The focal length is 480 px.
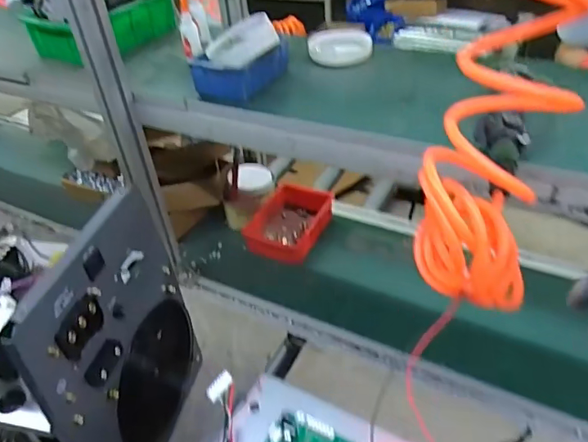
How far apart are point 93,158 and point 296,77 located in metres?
0.621

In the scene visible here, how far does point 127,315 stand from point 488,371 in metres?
0.608

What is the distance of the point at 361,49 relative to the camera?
779 millimetres

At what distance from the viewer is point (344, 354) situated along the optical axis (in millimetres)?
820

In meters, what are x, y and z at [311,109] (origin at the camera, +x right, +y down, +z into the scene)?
(0.024, -0.157, 0.681)

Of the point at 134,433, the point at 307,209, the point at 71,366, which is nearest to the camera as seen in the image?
the point at 71,366

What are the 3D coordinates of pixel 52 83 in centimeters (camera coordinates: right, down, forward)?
(-44.7, -25.5, 89.2)

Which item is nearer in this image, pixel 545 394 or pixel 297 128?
pixel 297 128

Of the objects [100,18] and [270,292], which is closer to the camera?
[100,18]

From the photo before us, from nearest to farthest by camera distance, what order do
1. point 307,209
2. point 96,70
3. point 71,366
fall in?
point 71,366
point 96,70
point 307,209

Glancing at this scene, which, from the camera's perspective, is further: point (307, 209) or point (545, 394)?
point (307, 209)

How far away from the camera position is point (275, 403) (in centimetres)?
49.5

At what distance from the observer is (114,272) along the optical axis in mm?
547

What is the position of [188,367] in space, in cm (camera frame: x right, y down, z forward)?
(-16.8, 23.2, 76.5)

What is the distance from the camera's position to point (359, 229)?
108.7 centimetres

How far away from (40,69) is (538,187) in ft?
2.725

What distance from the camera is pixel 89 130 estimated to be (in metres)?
1.201

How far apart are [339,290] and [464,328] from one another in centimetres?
22.3

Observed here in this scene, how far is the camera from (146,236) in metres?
0.613

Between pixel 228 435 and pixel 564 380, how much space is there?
0.613 metres

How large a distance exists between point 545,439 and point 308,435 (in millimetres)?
416

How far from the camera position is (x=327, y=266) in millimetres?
905

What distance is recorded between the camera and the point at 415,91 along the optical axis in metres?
0.683
